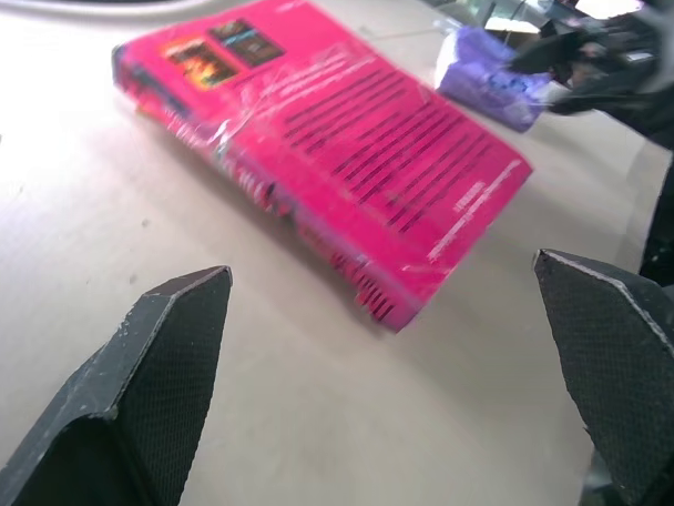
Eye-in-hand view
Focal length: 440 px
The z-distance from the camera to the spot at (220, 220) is 19.1 centimeters.
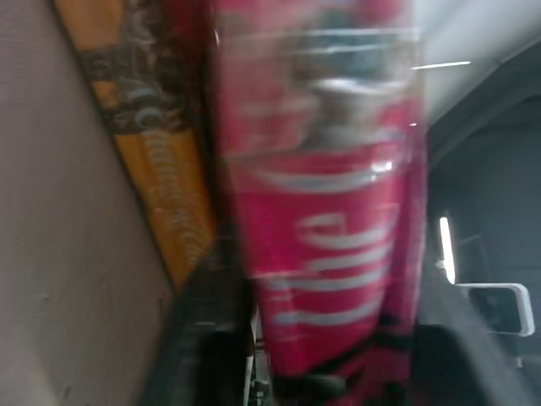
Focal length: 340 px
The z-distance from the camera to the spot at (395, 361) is 6.1 centimeters.
